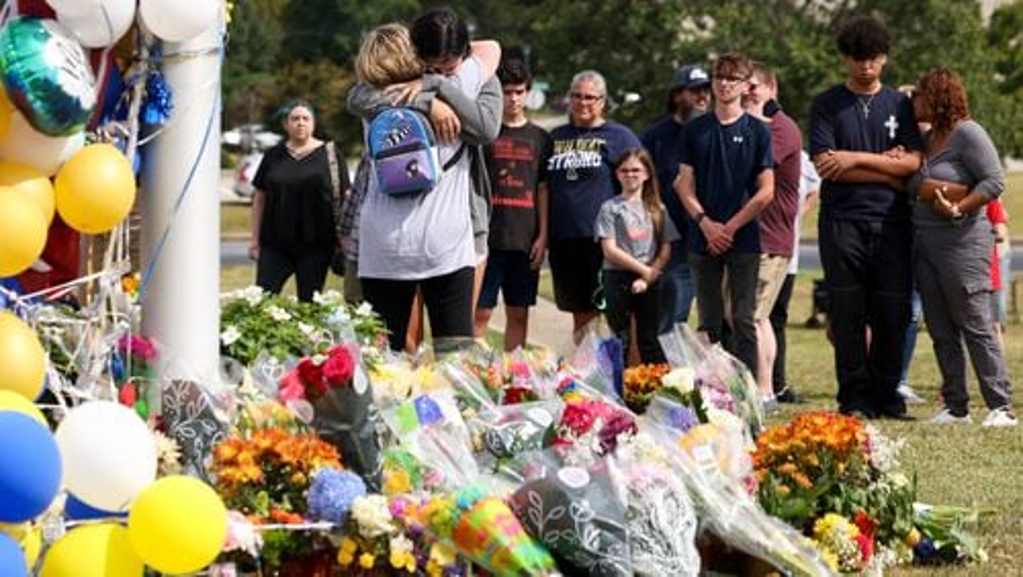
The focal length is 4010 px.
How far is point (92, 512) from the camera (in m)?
10.782
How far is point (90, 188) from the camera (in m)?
11.110
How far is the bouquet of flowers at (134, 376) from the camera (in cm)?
1230.7
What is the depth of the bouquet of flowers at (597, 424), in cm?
1233.6
